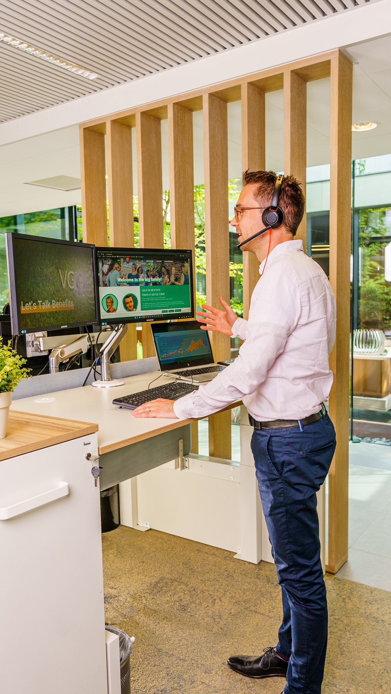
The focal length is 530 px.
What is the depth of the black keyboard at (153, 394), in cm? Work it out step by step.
Opposite edges: (119, 406), (196, 385)
Real span ≈ 32.7 cm
Span in the image = √((196 − 119)² + (406 − 385)²) = 80 px
Distance from the camera = focal length × real span ÷ span in the image = 530 × 32.7 ÷ 80 = 216.6 cm
